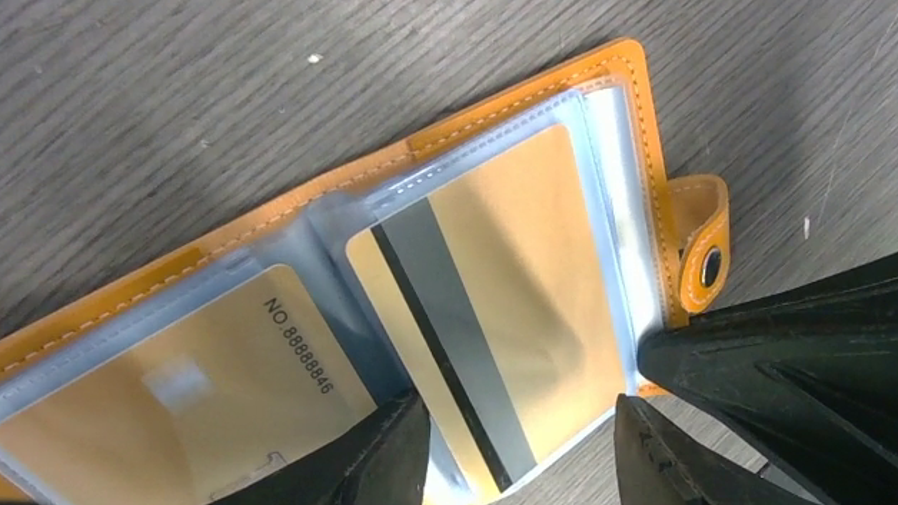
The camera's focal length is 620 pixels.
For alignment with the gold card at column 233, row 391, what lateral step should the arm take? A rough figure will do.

6 cm to the left

